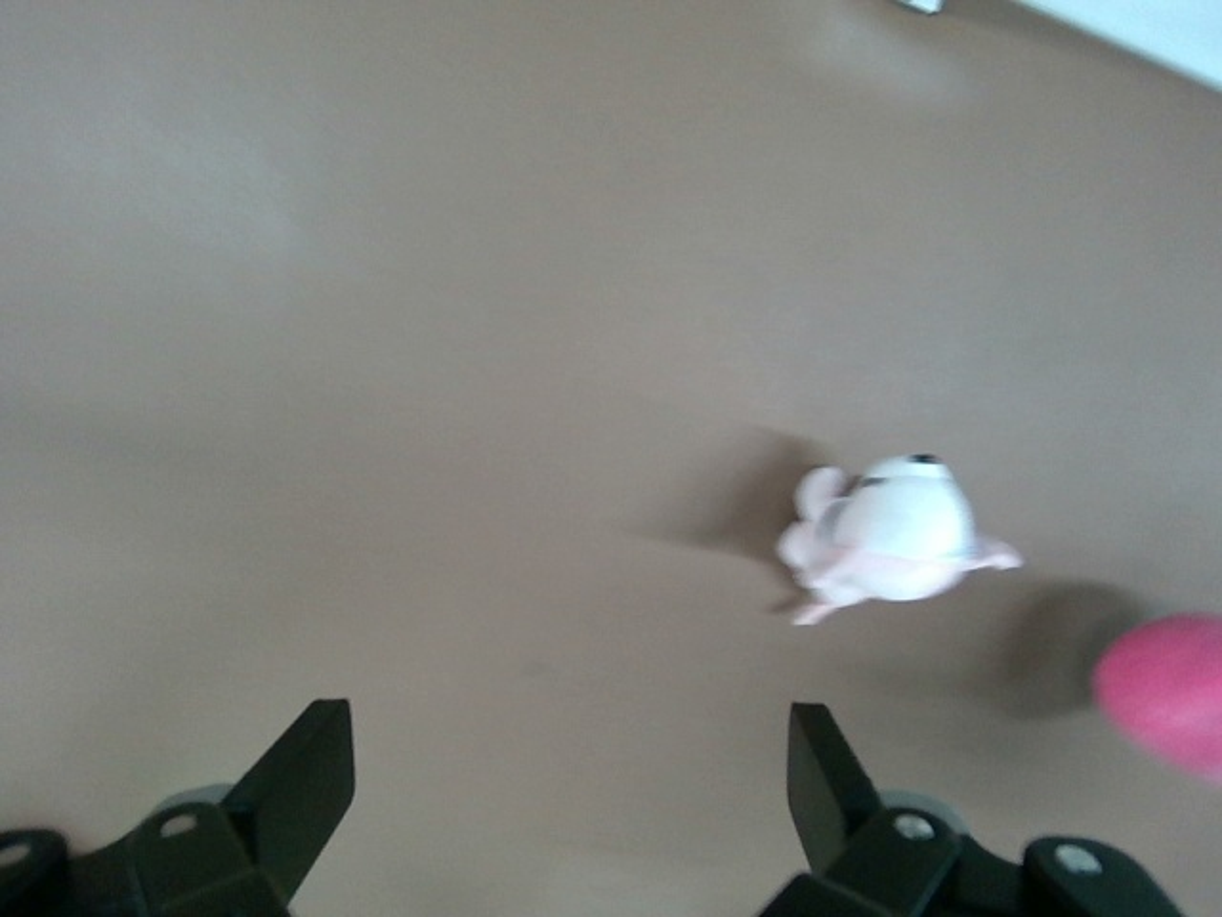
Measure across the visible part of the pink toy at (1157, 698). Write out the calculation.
Actual size ≈ 12.7 cm
Opposite edges: (1157, 619), (1157, 755)
Size in the image = 755 - 619 = 136 px
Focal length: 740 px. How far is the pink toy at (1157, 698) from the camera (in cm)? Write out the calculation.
Distance from the camera = focal length · actual size / size in the image = 740 · 12.7 / 136 = 69.1 cm
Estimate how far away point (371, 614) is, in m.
0.641
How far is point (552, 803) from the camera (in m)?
0.700
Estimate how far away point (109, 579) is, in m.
0.604
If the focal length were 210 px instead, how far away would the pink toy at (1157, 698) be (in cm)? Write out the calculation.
Distance from the camera = focal length · actual size / size in the image = 210 · 12.7 / 136 = 19.6 cm
